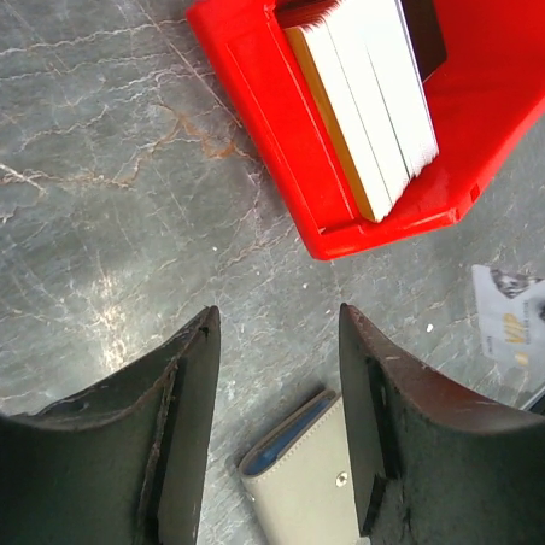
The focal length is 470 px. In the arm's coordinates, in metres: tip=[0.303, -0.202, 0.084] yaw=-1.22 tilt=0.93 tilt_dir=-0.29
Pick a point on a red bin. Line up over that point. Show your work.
Red bin: at (507, 19)
Spot straight below the gripper: (170, 280)
Error right in the image ≈ 0.181 m
Error up in the image ≈ 0.130 m
Image right, in the arm's axes = (cos(yaw), sin(yaw)) = (cos(-1.22), sin(-1.22)) = (0.344, -0.939)
Image up, in the arm's axes = (-sin(yaw), cos(yaw)) = (0.939, 0.344)
Move = error right × image right + error up × image up = 0.181 × (0.344, -0.939) + 0.130 × (0.939, 0.344) = (0.184, -0.125) m
Target = tip + move = (0.303, -0.202) + (0.184, -0.125) = (0.487, -0.327) m
Distance to move = √(0.184² + (-0.125)²) = 0.222 m
Lined up before the move (within 0.02 m)? 0.222 ≥ 0.02, so no
